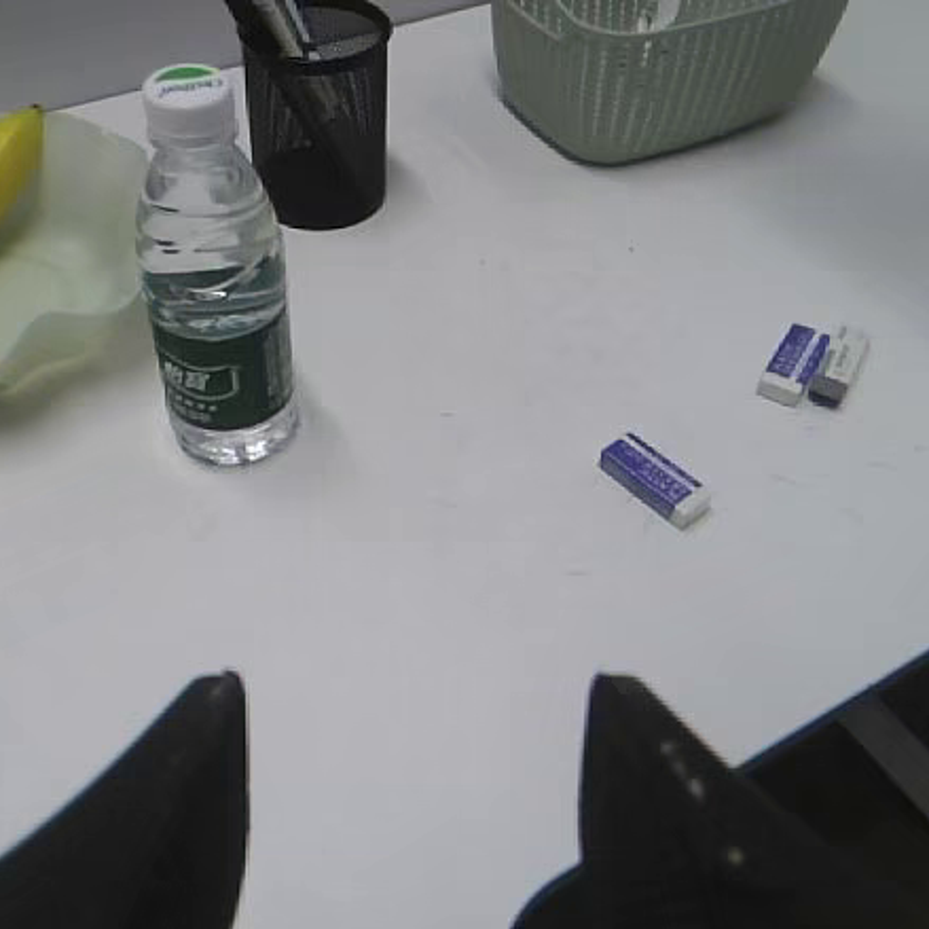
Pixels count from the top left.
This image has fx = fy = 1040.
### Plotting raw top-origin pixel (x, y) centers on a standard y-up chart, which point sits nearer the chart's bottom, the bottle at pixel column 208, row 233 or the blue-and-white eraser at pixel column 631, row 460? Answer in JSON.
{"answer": "the bottle"}

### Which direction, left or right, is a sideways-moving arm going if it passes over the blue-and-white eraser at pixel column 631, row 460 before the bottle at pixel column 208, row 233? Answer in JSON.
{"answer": "left"}

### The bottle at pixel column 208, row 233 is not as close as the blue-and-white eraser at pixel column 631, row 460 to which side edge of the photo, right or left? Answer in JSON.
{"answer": "right"}

